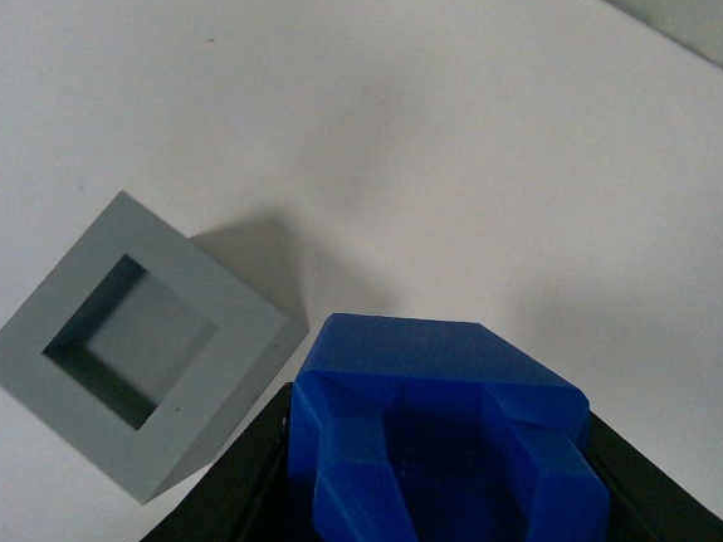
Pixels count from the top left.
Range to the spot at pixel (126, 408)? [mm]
197
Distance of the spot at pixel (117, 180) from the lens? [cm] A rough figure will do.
29
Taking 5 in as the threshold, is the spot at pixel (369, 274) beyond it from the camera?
yes
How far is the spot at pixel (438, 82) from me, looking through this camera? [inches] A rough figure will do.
12
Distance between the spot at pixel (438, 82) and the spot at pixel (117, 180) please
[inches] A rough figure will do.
8
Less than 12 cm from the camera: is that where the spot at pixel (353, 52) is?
no
